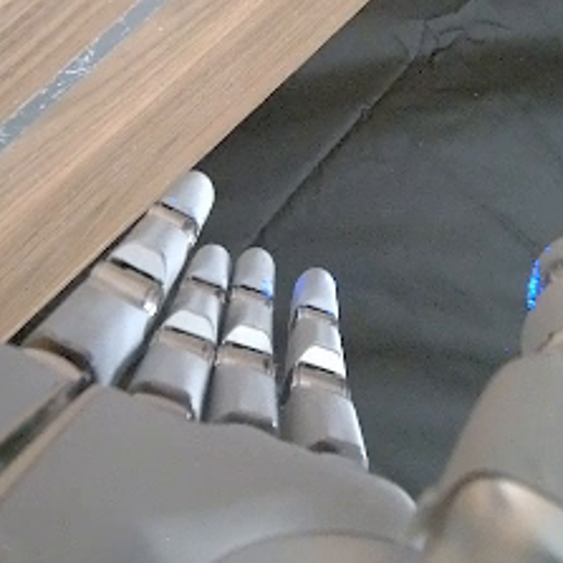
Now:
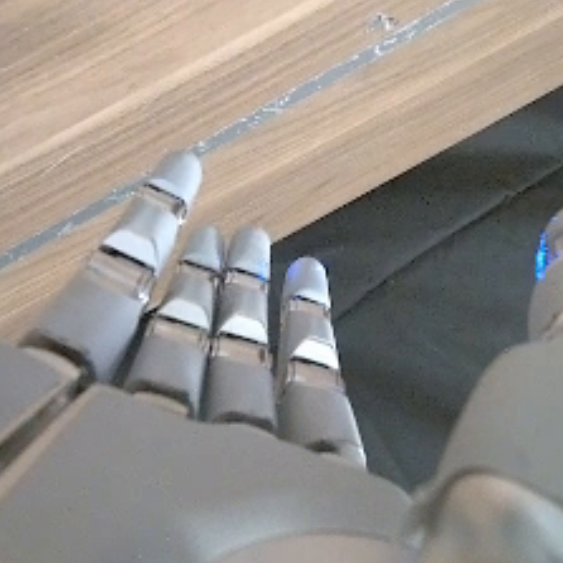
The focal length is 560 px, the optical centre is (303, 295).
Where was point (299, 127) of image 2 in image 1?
[118, 84]
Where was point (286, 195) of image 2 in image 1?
[130, 167]
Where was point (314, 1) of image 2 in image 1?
out of view
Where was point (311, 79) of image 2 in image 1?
[116, 21]
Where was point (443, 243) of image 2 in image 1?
[310, 176]
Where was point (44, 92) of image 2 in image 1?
out of view
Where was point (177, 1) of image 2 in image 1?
out of view
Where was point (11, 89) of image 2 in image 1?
out of view
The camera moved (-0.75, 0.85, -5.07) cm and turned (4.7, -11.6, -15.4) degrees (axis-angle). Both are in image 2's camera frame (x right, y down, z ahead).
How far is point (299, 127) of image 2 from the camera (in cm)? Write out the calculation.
Match in image 1: (118, 84)
Lens distortion: small, but non-square pixels can throw off triangulation
Depth ≈ 44.6 cm
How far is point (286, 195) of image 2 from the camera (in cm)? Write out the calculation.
Match in image 1: (130, 167)
Lens distortion: small, but non-square pixels can throw off triangulation
Depth ≈ 54.6 cm
